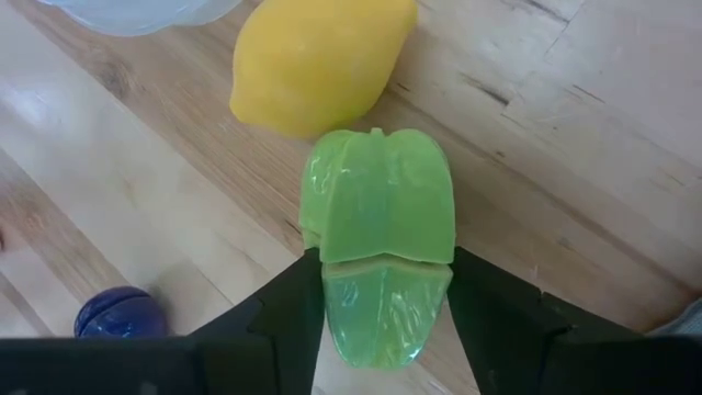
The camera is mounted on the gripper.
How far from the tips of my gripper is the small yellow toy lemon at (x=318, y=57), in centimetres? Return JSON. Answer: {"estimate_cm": 6.1}
